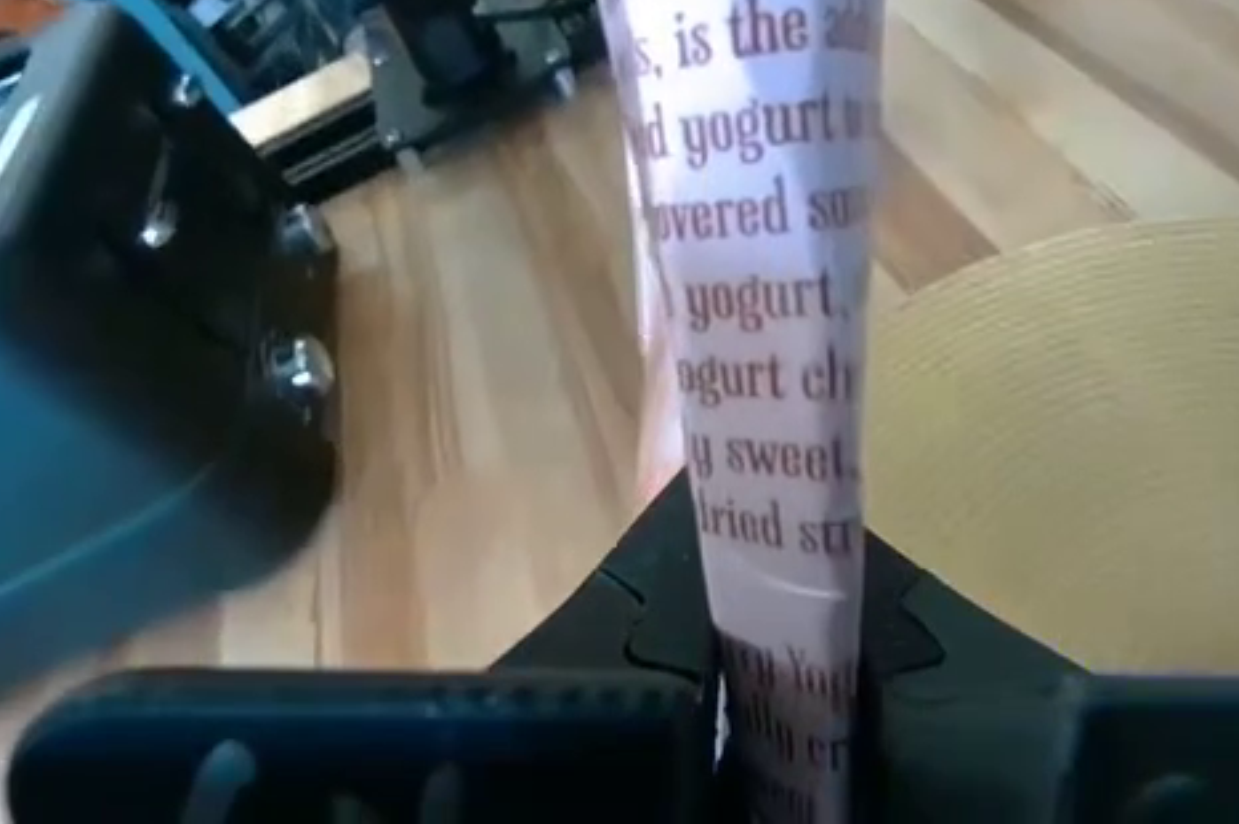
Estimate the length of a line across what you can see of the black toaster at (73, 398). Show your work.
True size ≈ 28.8 cm
Edges: (73, 11), (73, 655)
Size in pixels = 655 - 11 = 644 px
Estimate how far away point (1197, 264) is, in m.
0.312
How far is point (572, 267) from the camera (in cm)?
43.0
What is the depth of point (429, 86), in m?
0.531
